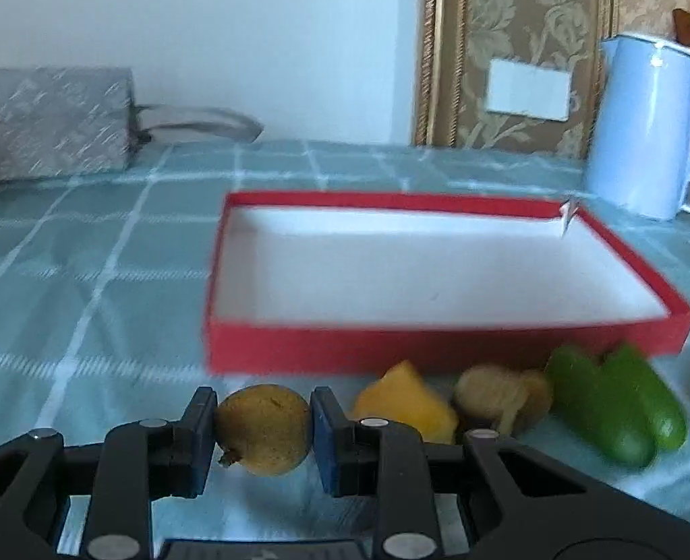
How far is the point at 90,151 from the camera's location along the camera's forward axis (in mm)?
481

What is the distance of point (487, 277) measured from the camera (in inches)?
14.35

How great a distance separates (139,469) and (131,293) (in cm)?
24.5

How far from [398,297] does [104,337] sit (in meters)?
0.183

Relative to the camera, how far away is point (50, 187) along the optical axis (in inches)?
18.24

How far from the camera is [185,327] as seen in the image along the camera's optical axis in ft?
0.916

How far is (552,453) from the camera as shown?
21.8 centimetres

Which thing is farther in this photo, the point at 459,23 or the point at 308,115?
the point at 308,115

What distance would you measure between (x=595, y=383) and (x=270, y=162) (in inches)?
17.88

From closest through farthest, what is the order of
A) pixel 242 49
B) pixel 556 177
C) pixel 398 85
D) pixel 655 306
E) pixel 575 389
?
pixel 575 389 → pixel 655 306 → pixel 556 177 → pixel 242 49 → pixel 398 85

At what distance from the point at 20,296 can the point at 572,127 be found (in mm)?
904

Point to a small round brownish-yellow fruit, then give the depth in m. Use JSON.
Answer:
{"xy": [264, 427], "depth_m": 0.129}

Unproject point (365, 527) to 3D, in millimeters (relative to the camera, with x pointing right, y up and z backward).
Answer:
(11, -93, -176)

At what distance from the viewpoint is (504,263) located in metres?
0.387

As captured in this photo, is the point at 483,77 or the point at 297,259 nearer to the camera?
the point at 297,259

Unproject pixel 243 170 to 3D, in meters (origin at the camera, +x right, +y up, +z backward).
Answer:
(-0.111, 0.123, -0.544)

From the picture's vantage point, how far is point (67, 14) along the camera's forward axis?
2.113 ft

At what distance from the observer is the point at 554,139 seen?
849 millimetres
